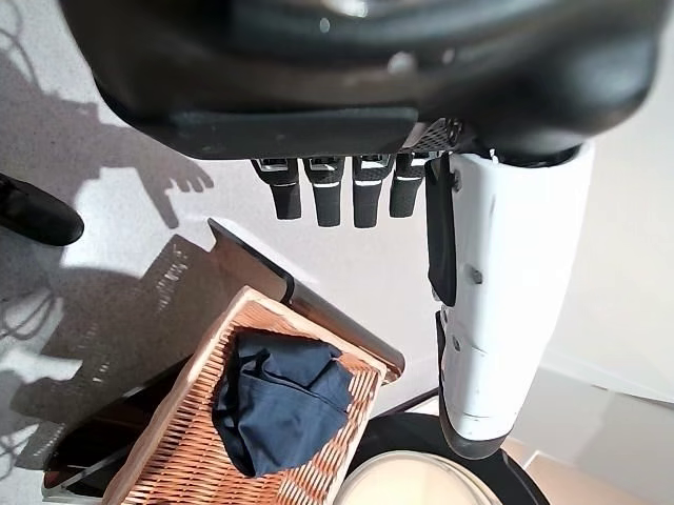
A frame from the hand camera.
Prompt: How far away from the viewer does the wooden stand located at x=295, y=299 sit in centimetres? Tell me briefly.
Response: 34.5 centimeters.

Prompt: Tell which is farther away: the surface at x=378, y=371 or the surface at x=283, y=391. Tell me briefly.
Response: Looks like the surface at x=378, y=371.

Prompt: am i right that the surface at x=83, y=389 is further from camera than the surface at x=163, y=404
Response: yes

